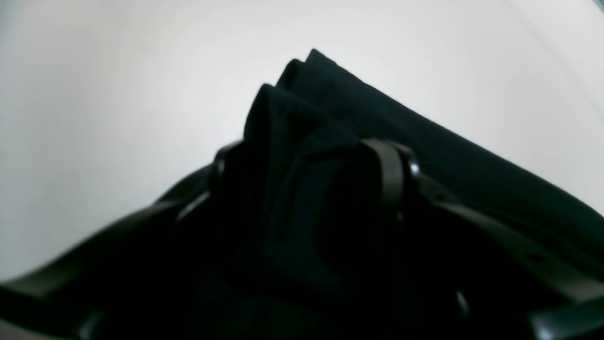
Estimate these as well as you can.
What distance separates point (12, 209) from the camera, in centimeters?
~11.4 cm
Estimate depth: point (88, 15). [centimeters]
~14.3 cm
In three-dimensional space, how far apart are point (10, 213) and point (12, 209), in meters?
~0.002 m
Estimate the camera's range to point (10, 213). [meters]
~0.113 m
